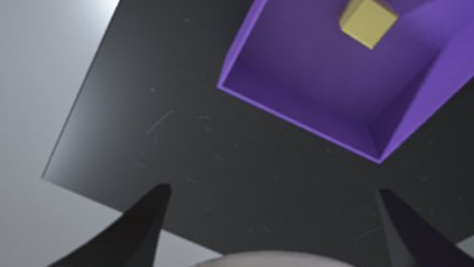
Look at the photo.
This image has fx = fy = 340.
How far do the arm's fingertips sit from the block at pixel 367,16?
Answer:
18 centimetres
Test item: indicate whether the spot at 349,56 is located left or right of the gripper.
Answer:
right
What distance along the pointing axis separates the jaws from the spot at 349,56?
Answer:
19 centimetres
